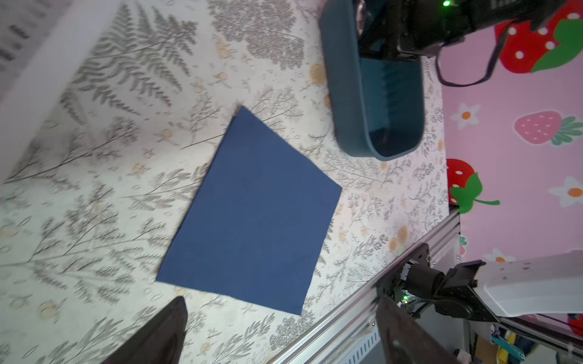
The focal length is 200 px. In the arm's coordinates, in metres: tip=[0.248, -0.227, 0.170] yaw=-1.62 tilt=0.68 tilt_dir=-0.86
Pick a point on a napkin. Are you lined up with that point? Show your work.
Napkin: at (252, 214)
Spot straight below the gripper: (208, 237)
Error right in the image ~ 0.054 m
Error up in the image ~ 0.021 m
Image right, in the arm's axes = (cos(yaw), sin(yaw)) = (cos(-1.62), sin(-1.62)) = (-0.049, -0.999)
Image up, in the arm's axes = (-sin(yaw), cos(yaw)) = (0.999, -0.049)
Move = error right * image right + error up * image up = 0.054 * (-0.049, -0.999) + 0.021 * (0.999, -0.049) = (0.018, -0.055) m
Goal = tip + move = (0.248, -0.227) + (0.018, -0.055) = (0.266, -0.282) m
Length of the move = sqrt(0.018**2 + (-0.055)**2) = 0.058 m
Lined up (within 0.02 m)? 0.058 >= 0.02, so no
